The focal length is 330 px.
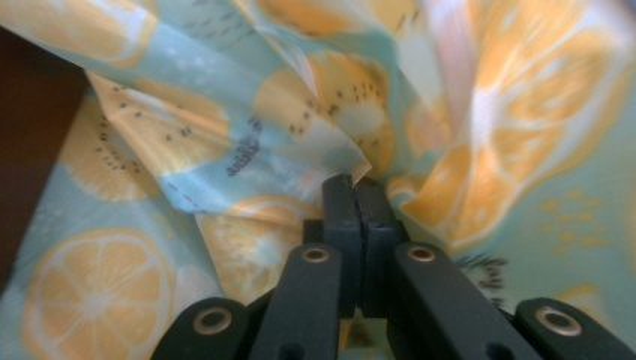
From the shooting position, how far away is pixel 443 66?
83 millimetres

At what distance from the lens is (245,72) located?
0.11m

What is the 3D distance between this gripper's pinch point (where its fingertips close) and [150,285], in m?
0.08

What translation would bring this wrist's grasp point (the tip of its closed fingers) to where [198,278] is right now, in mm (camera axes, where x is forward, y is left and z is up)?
(1, 50, -28)

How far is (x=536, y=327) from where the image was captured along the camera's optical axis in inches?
2.06

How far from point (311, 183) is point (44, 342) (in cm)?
10.9

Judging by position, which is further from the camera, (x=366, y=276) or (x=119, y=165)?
(x=119, y=165)

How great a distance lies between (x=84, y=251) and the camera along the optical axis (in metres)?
0.12

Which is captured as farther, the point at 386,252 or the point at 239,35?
the point at 239,35

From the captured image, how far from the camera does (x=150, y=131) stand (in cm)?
9.5

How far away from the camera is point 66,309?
117mm

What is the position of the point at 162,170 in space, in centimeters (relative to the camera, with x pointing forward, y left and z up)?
(9.5, 4.5, 0.3)

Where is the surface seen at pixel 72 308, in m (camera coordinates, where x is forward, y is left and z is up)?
(0.117, 0.089, -0.047)

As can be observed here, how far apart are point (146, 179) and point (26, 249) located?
0.05 m

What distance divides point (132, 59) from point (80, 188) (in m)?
0.06

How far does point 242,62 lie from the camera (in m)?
0.11

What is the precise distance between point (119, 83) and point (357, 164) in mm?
72

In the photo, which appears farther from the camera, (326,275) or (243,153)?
(243,153)

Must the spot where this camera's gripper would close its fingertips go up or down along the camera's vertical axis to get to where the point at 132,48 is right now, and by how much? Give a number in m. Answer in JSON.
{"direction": "up", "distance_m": 0.048}

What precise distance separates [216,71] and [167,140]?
0.03 meters

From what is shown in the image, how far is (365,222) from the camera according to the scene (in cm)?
8.0

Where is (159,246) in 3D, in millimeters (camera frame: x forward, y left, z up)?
(125, 61, -26)

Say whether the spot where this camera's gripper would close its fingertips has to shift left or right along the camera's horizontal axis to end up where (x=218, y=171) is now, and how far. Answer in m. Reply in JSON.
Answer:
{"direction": "left", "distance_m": 0.039}

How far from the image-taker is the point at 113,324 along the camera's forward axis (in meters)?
0.12

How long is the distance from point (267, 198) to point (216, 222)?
0.02 metres
